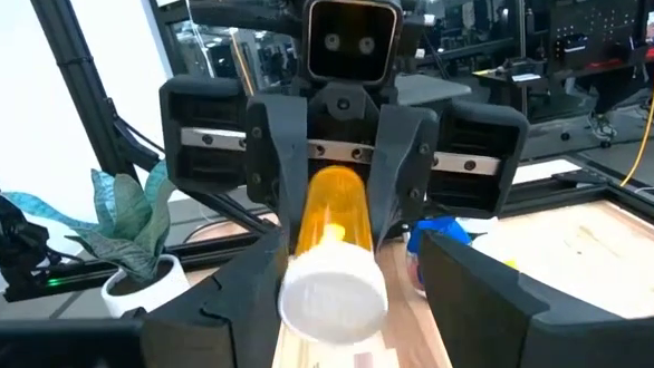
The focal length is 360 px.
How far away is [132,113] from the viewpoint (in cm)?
291.6

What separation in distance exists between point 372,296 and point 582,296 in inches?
15.44

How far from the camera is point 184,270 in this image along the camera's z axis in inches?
22.85

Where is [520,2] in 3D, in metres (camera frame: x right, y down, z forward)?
(1.649, -1.546, 3.048)

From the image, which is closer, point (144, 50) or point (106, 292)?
point (106, 292)

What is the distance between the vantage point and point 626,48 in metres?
1.85

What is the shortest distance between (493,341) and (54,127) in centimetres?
289.3

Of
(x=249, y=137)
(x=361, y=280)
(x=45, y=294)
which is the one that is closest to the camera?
(x=361, y=280)

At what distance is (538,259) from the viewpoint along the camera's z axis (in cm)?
44.3

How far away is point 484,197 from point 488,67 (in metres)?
3.51

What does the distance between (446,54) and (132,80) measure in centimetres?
273.8

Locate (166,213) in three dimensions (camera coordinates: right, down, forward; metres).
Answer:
(-0.196, 0.036, 0.438)

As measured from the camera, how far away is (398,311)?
1.337 feet

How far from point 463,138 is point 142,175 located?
482mm

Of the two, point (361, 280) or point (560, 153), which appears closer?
point (361, 280)

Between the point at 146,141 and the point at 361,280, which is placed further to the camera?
the point at 146,141

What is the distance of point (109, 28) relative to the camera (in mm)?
2708

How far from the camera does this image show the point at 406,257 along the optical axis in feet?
1.51

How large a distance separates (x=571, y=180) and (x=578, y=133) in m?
2.98

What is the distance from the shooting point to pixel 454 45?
3288 millimetres

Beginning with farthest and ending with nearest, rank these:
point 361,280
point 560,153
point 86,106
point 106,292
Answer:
point 560,153
point 86,106
point 106,292
point 361,280

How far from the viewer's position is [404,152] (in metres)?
0.15

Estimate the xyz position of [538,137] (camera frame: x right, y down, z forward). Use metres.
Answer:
(1.814, -0.397, 3.084)
